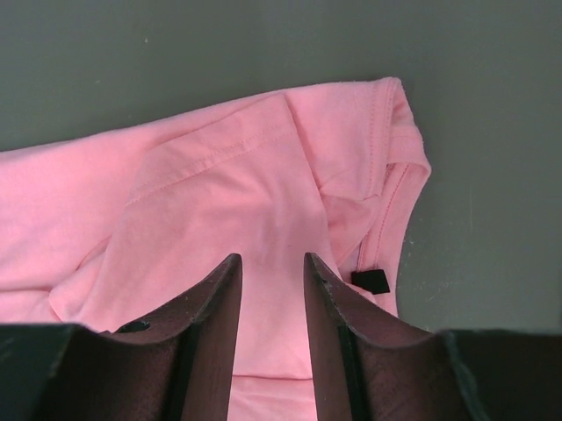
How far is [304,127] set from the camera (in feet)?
0.632

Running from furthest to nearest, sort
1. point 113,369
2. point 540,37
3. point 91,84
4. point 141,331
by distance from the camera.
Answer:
point 91,84 → point 540,37 → point 141,331 → point 113,369

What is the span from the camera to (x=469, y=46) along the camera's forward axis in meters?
0.184

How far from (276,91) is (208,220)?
84 millimetres

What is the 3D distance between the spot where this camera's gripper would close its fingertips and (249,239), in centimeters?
5.4

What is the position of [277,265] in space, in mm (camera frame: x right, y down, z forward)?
(-2, 30, 199)

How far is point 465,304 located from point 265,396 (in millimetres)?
132

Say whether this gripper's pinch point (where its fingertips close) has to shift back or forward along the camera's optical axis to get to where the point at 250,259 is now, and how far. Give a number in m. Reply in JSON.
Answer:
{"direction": "forward", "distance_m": 0.052}

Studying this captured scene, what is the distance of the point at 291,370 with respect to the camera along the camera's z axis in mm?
207

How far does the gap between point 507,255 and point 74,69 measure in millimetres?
278

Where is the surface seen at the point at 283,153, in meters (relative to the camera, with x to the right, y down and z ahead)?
(0.001, -0.034, 0.194)

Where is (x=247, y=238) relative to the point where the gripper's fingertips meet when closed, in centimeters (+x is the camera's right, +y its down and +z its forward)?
(-1.6, -0.6, 5.2)

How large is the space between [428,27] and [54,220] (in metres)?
0.245

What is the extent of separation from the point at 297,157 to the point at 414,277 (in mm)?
98

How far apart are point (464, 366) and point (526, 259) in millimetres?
203

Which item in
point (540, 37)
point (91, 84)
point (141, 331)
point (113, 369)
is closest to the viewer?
point (113, 369)

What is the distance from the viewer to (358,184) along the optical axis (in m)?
0.185

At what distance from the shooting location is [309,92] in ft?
0.620

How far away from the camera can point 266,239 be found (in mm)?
199

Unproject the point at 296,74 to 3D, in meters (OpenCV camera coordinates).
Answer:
(0.009, -0.079, 0.195)

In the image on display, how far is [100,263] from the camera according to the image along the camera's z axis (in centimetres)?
20.6

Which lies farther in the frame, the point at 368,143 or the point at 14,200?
the point at 14,200

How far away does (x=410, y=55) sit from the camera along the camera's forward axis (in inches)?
7.39

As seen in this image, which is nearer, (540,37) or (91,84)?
(540,37)

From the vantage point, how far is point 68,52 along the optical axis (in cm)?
20.6

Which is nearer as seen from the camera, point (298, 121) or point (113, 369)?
point (113, 369)

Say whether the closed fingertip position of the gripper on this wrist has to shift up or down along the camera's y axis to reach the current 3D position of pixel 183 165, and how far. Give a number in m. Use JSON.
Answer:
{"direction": "up", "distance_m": 0.048}
